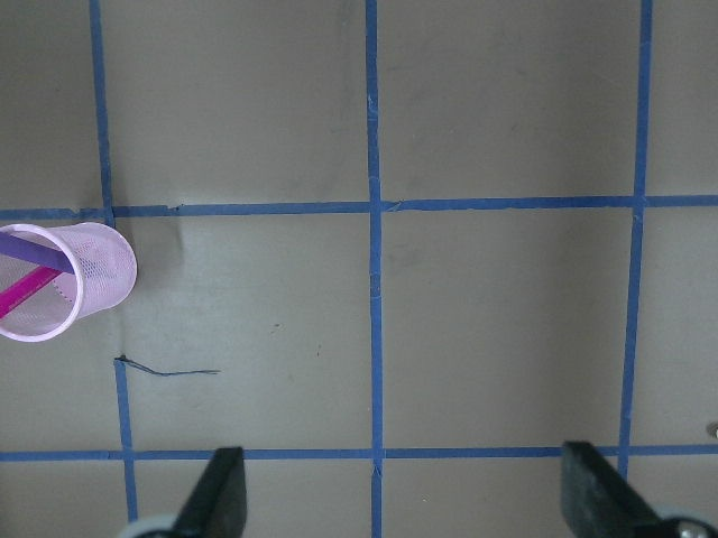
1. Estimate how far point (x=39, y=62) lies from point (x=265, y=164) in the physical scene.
22.0 cm
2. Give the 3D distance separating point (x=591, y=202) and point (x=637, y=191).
4.2 cm
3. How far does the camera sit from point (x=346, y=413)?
50.3 cm
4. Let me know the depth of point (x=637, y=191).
46.7 cm
